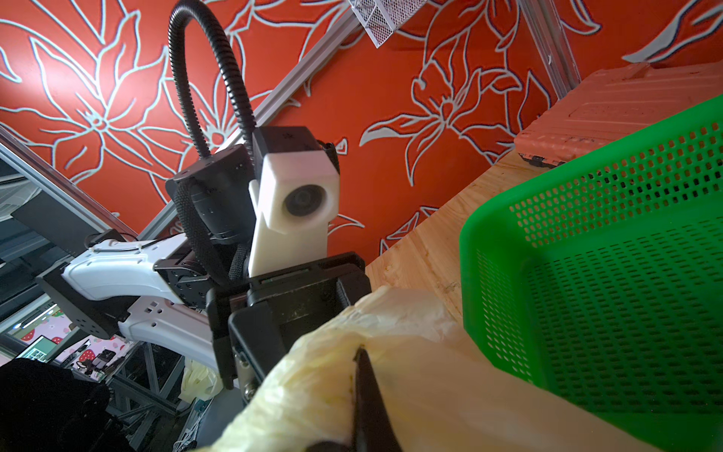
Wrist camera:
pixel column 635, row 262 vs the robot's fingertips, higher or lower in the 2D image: Higher.
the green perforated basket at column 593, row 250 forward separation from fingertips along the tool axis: 20.8 centimeters.
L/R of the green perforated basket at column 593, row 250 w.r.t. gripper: Right.
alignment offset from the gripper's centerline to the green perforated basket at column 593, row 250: Right: 29.9 centimeters / down: 8.5 centimeters.
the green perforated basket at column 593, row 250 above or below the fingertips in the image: Above.
